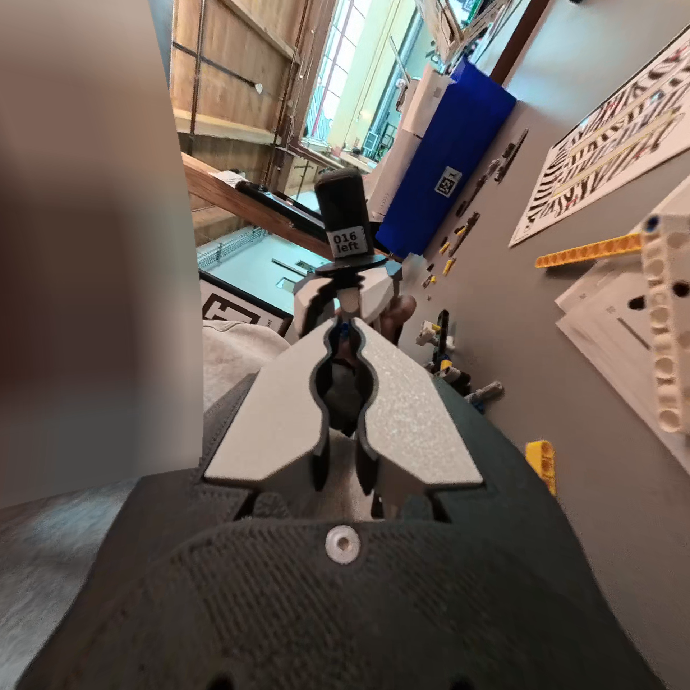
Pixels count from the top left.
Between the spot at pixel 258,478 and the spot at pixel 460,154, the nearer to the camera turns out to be the spot at pixel 258,478.
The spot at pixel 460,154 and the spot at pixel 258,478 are 574 millimeters apart.
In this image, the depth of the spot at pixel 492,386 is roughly 183 millimeters.
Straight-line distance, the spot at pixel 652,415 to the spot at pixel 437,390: 80 millimeters.
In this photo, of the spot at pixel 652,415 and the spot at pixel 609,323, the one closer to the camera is the spot at pixel 652,415.
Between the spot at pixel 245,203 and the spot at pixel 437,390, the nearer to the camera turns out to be the spot at pixel 437,390.
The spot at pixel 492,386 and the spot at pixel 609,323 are 69 millimeters apart.
